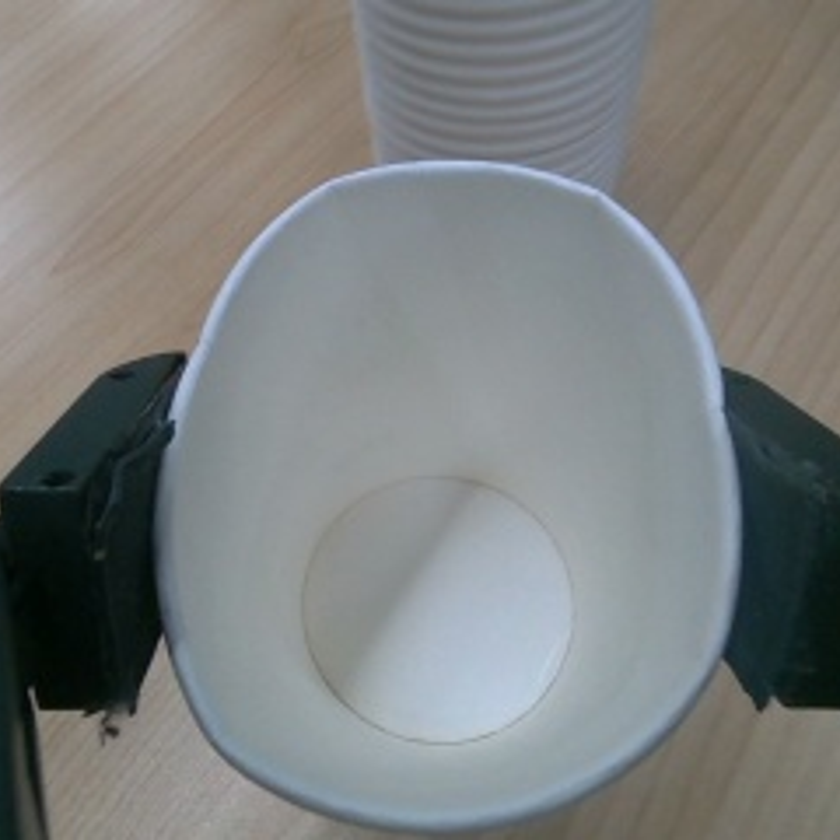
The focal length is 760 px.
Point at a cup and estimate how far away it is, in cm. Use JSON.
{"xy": [502, 78], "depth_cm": 16.9}
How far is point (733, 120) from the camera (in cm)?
24.7
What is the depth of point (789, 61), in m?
0.258
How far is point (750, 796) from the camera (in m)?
0.154
